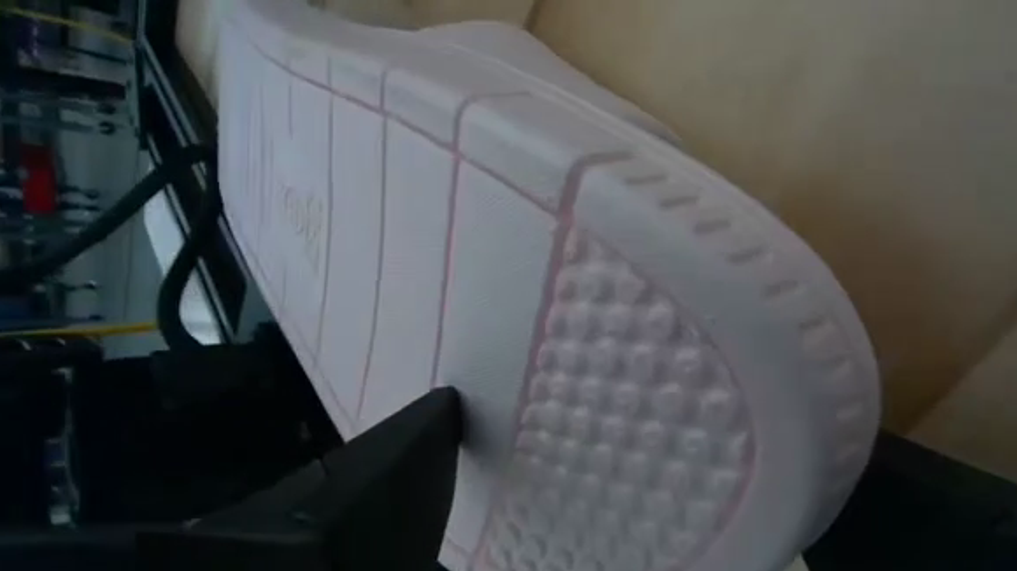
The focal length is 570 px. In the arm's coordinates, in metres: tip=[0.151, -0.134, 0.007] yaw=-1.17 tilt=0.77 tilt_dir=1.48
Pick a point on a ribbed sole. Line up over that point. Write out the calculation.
Ribbed sole: at (574, 333)
Where the gripper would land: (612, 420)
Gap right in the image ≈ 0.012 m (measured in the arm's xy plane; from this camera angle, the point appears left of the landing spot)
Gap up in the image ≈ 0.018 m
Image right, in the arm's axes = (cos(yaw), sin(yaw)) = (cos(-1.17), sin(-1.17)) = (0.390, -0.921)
Image up, in the arm's axes = (-sin(yaw), cos(yaw)) = (0.921, 0.390)
Move = gap right * image right + gap up * image up = 0.012 * (0.390, -0.921) + 0.018 * (0.921, 0.390) = (0.021, -0.004) m
Goal = tip + move = (0.151, -0.134) + (0.021, -0.004) = (0.172, -0.138) m
Distance to move = sqrt(0.021^2 + (-0.004)^2) = 0.021 m
Lined up before the move (within 0.02 m)? 0.021 >= 0.02, so no
